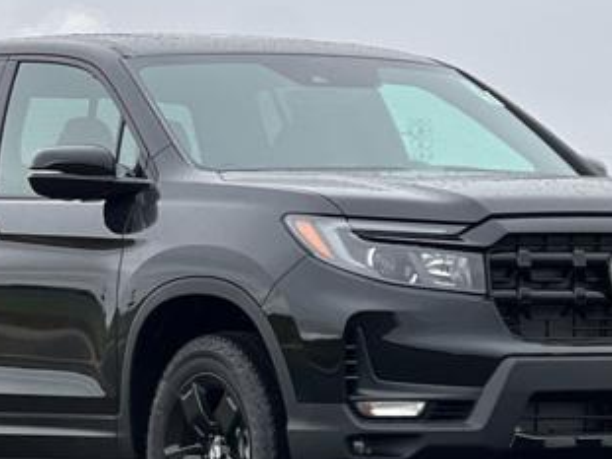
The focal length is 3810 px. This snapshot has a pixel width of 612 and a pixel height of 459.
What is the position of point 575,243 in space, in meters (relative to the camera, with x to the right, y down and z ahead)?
(0.94, 0.05, 13.26)

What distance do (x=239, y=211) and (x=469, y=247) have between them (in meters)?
0.87

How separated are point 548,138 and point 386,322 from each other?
10.8 feet

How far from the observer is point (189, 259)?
13520 millimetres

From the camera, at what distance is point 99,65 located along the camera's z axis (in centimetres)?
1493

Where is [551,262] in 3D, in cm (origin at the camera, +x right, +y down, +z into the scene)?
(85, 12, 1317)

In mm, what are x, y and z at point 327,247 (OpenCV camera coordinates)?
(74, 61, 13027)

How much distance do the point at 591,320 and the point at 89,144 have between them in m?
2.19

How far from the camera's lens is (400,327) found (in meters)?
12.9

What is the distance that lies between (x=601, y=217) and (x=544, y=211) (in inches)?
9.4

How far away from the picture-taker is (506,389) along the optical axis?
1298cm

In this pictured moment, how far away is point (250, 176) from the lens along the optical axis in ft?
45.3

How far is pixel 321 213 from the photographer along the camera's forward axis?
1308cm

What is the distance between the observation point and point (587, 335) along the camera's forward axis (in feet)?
43.4

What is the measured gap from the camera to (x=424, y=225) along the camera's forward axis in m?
13.0

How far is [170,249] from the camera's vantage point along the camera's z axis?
13.6 metres

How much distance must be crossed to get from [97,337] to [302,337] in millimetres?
1308

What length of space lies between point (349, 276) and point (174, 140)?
58.7 inches
